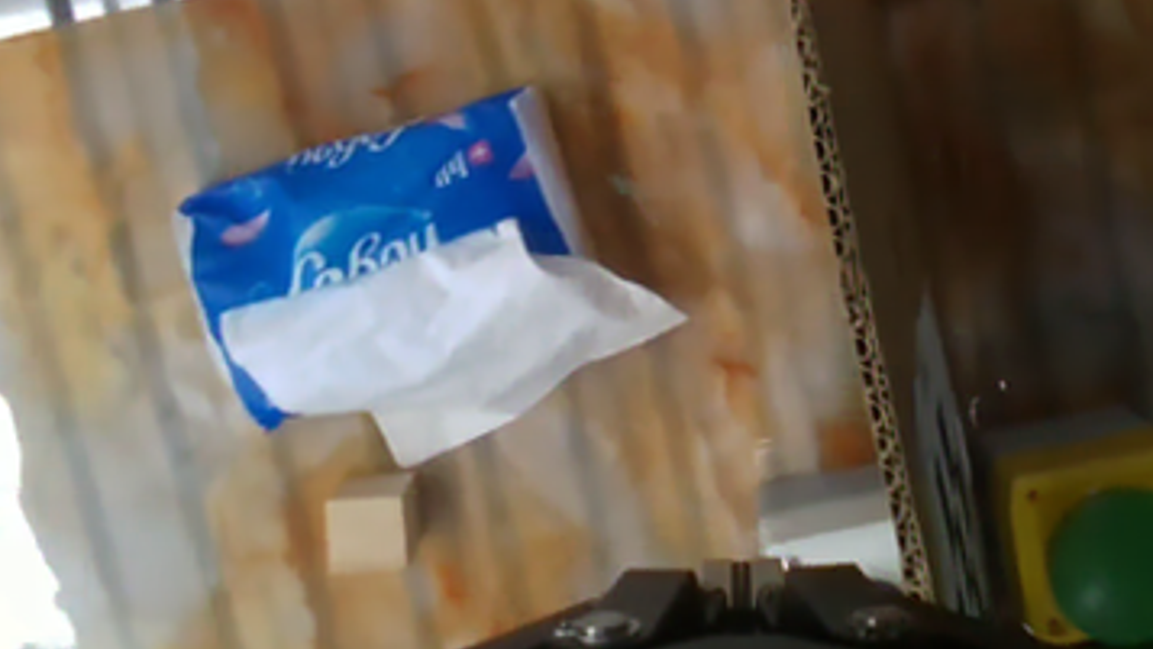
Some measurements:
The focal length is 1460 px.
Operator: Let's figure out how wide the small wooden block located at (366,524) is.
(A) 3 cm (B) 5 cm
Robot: A
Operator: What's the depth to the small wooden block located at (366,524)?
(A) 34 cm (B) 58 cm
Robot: B
